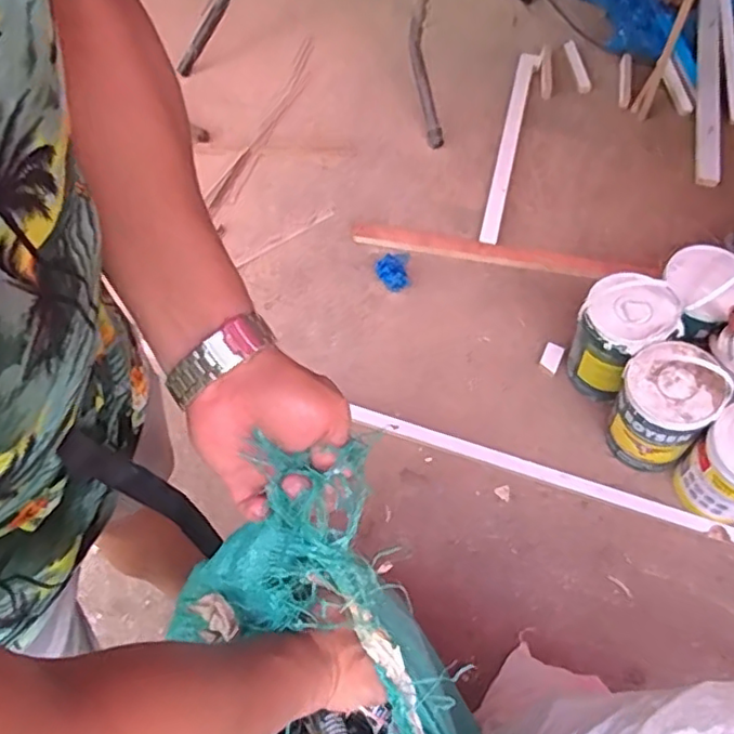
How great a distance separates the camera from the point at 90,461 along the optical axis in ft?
1.42

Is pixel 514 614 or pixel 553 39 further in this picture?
pixel 553 39

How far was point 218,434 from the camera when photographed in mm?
395

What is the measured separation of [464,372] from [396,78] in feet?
3.06

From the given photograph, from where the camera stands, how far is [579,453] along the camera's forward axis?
51.24 inches

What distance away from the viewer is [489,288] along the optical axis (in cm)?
152.8

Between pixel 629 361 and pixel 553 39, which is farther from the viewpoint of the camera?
pixel 553 39

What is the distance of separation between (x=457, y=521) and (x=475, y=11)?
57.43 inches

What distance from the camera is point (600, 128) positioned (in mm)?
1869

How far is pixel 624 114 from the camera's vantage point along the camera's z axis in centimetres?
188.6

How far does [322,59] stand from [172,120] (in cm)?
177.4

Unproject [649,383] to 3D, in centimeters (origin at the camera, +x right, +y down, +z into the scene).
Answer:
(51.4, 3.2, 114.1)

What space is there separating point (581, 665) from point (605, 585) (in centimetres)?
16.2

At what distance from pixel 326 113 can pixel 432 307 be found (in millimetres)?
742

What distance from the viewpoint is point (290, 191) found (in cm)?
180.7

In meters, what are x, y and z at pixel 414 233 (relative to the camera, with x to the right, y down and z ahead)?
(0.121, -0.320, 1.631)

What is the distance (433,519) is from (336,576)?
33.82 inches

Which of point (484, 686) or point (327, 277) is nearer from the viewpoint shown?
point (484, 686)

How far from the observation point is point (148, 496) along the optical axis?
0.51 meters

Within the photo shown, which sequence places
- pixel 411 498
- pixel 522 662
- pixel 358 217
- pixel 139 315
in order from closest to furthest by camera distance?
pixel 139 315, pixel 522 662, pixel 411 498, pixel 358 217

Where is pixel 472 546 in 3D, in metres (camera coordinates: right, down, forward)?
(0.210, 0.356, 1.234)

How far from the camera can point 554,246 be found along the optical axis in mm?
1638

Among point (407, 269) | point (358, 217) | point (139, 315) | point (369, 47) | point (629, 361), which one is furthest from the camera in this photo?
point (369, 47)
